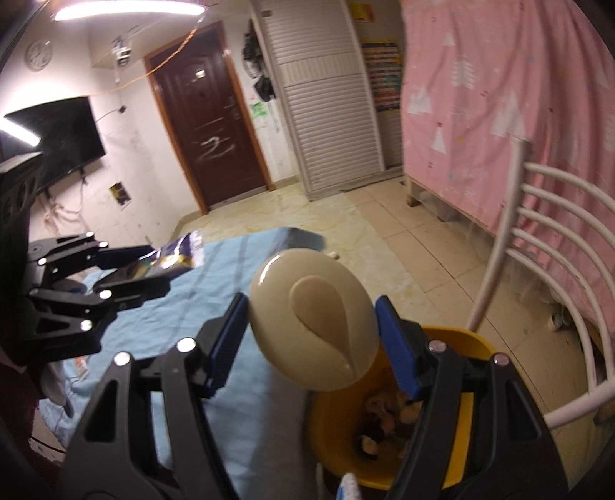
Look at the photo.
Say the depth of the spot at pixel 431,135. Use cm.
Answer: Depth: 113.1cm.
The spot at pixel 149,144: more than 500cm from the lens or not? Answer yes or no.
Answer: No
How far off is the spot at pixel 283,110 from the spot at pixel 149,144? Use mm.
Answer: ~1589mm
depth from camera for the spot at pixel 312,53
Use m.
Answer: That's 1.425m.
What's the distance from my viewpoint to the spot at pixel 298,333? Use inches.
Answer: 3.9in from the camera.
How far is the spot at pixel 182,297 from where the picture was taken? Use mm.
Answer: 257mm or so.
